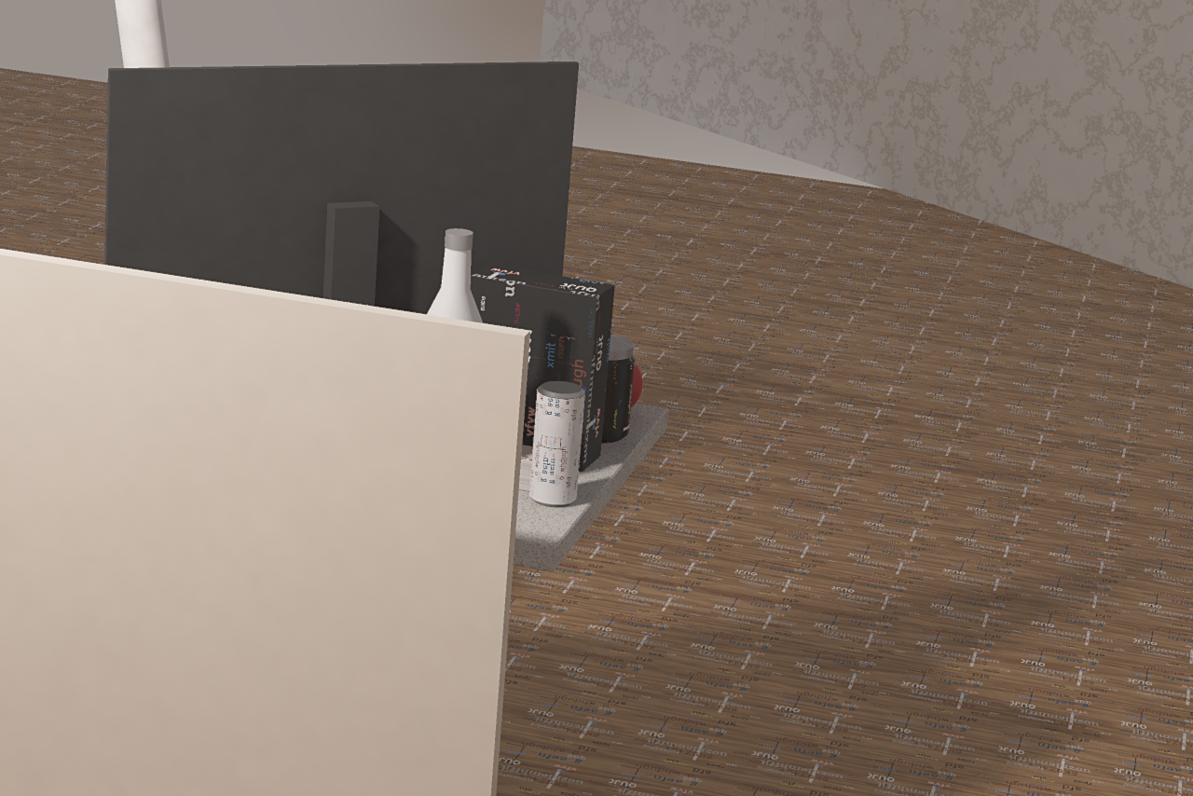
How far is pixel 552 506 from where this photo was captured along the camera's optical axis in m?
2.73

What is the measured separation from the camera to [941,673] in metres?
3.96

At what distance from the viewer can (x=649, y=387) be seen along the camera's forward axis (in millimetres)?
5283

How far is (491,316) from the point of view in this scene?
9.277ft

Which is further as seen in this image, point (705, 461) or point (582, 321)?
point (705, 461)

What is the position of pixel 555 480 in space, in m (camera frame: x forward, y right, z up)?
(2.713, -0.046, -0.092)

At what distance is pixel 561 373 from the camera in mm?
2818

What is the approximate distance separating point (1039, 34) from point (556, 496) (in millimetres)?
4390

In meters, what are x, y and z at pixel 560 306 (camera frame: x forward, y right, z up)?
(2.795, -0.041, 0.105)

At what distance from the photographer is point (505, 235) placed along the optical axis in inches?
115.83

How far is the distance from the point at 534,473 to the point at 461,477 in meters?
0.36

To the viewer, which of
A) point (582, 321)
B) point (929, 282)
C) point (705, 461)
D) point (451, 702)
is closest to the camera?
point (451, 702)

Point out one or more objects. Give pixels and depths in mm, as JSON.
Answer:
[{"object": "can", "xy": [556, 444], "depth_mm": 2699}]

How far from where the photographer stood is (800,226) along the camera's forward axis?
6.79 m

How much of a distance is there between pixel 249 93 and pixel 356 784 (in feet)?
2.58

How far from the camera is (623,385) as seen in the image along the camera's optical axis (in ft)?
9.60

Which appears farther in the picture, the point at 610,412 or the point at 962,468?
the point at 962,468

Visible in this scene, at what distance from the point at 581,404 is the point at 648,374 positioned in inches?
105.41
